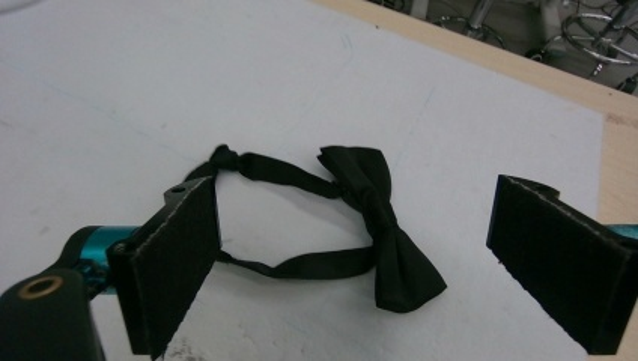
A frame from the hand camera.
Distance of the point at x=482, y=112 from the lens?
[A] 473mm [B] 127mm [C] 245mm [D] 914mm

[C] 245mm

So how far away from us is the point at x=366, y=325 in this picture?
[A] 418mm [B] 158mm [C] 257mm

[B] 158mm

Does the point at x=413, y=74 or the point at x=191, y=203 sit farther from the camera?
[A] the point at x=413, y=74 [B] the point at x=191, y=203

[A] the point at x=413, y=74

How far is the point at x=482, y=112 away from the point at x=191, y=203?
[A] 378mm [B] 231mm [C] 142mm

[B] 231mm

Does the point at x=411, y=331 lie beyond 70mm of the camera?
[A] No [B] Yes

[B] Yes

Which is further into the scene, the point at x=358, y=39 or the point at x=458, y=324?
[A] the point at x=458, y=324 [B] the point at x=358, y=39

[B] the point at x=358, y=39

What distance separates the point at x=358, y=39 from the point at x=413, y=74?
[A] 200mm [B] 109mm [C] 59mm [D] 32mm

[C] 59mm

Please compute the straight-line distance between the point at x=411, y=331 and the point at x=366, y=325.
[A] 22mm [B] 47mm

[A] 22mm

